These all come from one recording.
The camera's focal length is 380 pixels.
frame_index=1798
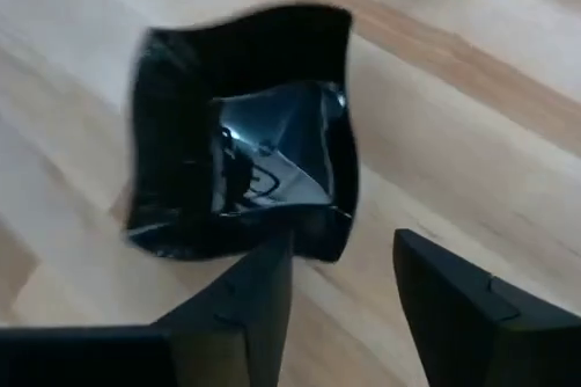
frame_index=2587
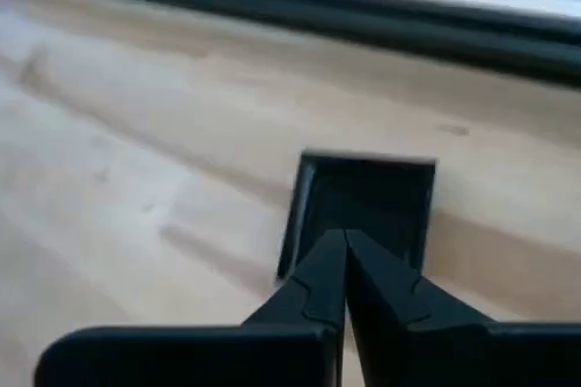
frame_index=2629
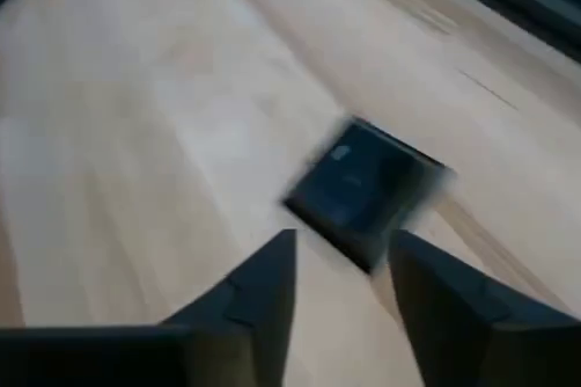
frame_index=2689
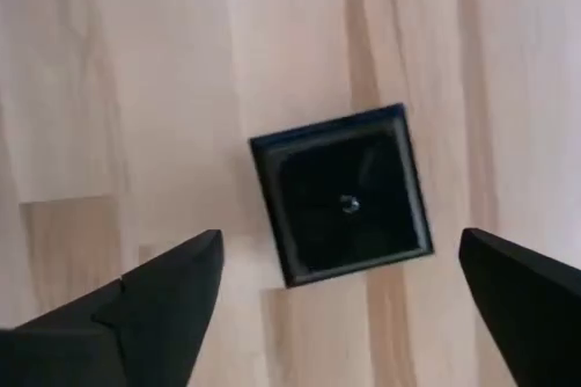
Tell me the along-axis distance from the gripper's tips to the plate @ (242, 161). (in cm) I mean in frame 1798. 5.3cm.
